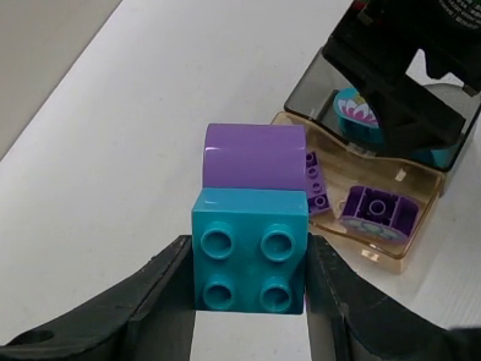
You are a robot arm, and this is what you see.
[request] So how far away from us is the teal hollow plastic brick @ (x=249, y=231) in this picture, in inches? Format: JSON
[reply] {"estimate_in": 5}
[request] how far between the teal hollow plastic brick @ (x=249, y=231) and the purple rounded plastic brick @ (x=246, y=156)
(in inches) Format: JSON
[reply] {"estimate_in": 1}
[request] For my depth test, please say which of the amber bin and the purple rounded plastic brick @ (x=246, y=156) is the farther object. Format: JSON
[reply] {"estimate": "amber bin"}
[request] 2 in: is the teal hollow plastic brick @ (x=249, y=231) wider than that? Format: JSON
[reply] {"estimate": false}
